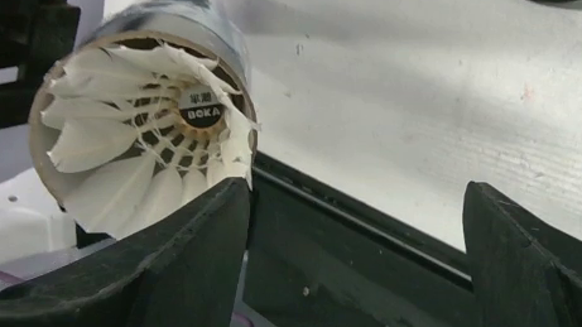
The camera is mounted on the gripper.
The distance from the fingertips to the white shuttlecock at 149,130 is 78 millimetres.
